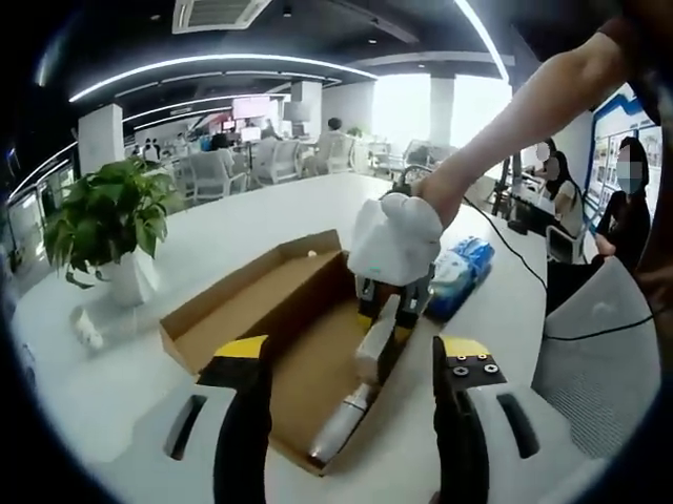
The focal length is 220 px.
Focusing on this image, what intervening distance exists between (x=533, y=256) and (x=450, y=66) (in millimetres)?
4945

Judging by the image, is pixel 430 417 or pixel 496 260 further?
pixel 496 260

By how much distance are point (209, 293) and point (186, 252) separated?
29.1 cm

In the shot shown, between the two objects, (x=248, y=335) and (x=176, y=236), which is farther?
(x=176, y=236)

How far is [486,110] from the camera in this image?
10.430ft

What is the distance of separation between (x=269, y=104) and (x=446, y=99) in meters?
3.54

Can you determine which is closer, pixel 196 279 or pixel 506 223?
pixel 196 279

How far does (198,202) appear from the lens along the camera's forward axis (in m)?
2.17

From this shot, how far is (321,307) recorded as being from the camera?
0.35 meters

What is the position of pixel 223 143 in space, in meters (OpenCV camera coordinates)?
(-1.462, -1.197, 2.173)

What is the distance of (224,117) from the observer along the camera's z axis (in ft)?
15.22

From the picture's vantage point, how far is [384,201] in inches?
6.43

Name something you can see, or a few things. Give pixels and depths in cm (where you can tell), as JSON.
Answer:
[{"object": "shoe box", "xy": [237, 305], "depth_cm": 30.7}, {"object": "potted plant", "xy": [109, 226]}, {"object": "blue packet", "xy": [463, 275], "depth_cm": 35.7}, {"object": "white table", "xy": [252, 215], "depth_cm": 72.2}]

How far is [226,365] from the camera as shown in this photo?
0.227ft

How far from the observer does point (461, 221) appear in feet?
2.42

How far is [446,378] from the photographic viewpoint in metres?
0.07

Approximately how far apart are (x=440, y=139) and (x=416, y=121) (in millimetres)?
698

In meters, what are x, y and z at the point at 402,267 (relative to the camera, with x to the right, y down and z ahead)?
(0.044, 0.018, 0.170)
